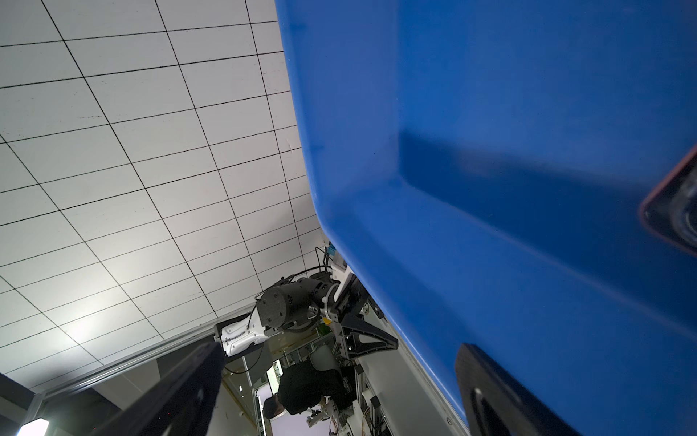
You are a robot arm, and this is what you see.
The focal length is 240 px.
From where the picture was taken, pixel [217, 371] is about 0.09m away.
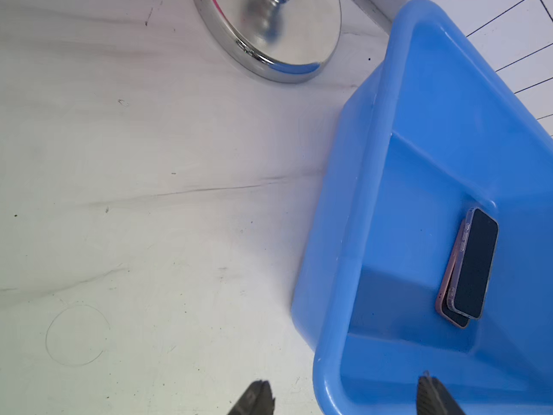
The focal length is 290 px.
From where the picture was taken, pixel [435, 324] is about 0.37m away.
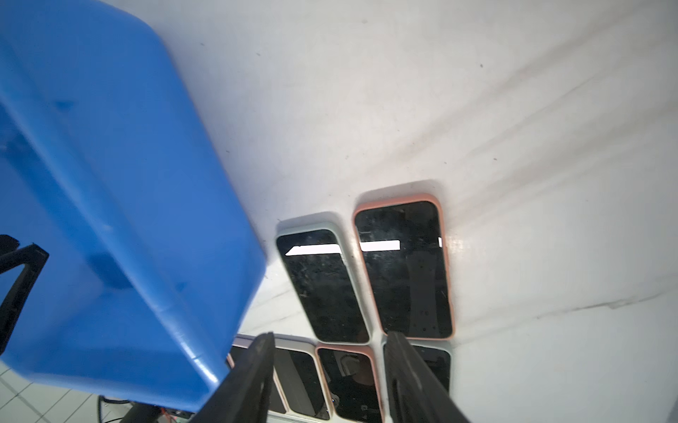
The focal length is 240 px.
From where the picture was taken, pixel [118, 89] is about 0.15m away.
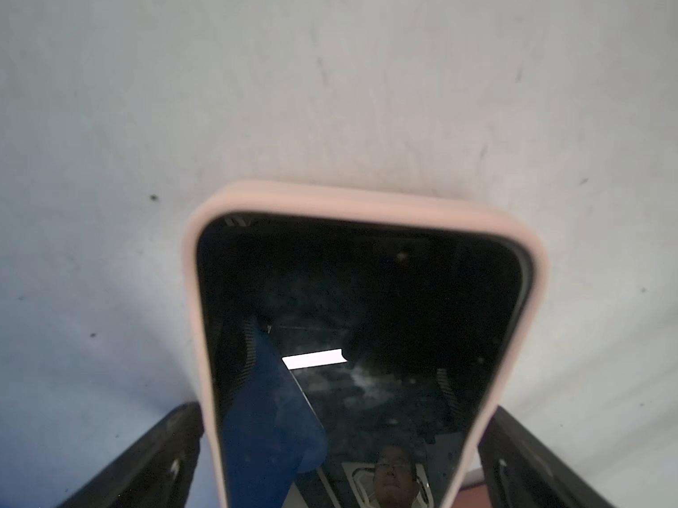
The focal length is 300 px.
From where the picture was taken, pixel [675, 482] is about 0.15m away.
